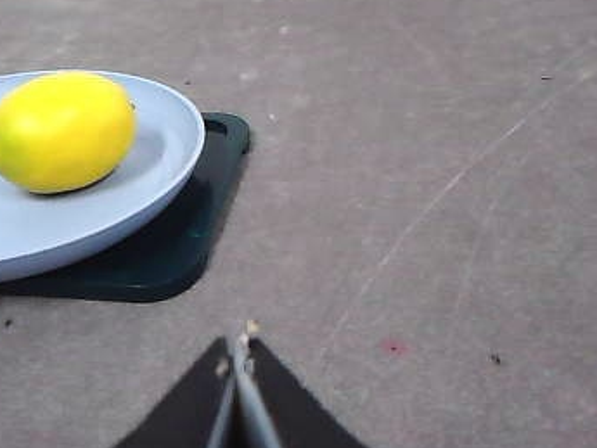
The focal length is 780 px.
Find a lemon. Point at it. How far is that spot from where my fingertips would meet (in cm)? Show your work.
Where the fingertips would meet: at (243, 394), depth: about 12.3 cm
Lemon: at (59, 130), depth: about 36.0 cm
Ahead = object depth - fingertip depth = 36.0 - 12.3 = 23.7 cm
Right of the fingertips: about -8.3 cm
Down from the fingertips: about -6.5 cm
Straight-line distance = sqrt(ahead^2 + right^2 + down^2) = sqrt(23.7^2 + (-8.3)^2 + (-6.5)^2) = 25.9 cm
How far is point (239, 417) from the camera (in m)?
0.113
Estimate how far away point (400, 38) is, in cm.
55.1
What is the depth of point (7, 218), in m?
0.379
